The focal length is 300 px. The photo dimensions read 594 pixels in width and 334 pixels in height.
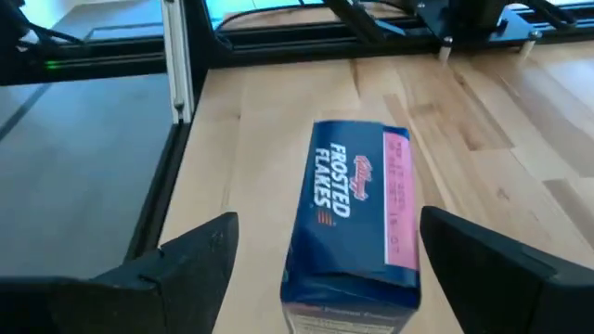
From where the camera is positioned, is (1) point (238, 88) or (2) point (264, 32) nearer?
(1) point (238, 88)

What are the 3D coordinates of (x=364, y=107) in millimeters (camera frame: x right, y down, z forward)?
(68, -66, 329)

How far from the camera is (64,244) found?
23.6 cm

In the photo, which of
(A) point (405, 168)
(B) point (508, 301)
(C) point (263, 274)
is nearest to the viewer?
(B) point (508, 301)

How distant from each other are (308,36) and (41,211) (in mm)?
352

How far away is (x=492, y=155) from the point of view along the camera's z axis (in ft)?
0.897

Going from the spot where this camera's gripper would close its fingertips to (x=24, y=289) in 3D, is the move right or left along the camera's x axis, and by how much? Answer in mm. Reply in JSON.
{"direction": "left", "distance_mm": 43}

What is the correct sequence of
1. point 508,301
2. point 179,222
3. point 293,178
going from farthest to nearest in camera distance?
point 293,178 → point 179,222 → point 508,301

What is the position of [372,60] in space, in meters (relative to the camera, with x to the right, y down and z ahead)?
(0.092, -0.139, 0.392)

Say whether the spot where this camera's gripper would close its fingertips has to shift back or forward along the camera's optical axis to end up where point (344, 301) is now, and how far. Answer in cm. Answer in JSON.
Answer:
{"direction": "back", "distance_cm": 2.5}

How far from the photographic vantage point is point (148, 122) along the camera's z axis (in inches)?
13.00

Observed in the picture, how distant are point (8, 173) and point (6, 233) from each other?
3.08 inches

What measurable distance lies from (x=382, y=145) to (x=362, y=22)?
0.312m

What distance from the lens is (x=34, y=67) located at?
38.7 cm

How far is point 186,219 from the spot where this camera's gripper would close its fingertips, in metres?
0.172

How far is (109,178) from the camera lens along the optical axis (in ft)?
0.918

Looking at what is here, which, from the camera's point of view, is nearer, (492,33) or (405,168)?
(405,168)

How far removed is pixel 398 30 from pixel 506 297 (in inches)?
15.46

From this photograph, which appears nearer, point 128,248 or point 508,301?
point 508,301

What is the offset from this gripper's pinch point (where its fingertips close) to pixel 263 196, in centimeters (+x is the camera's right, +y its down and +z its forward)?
(-4.4, 0.6, 14.6)

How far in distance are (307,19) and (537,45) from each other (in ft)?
1.029

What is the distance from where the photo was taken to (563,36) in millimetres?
394

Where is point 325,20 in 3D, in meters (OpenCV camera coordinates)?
(0.032, -0.206, 0.422)

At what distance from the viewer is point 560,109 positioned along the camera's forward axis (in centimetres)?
31.0

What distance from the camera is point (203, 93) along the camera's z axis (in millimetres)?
361

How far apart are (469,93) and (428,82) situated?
1.81 inches

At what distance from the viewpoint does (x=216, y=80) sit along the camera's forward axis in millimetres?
378
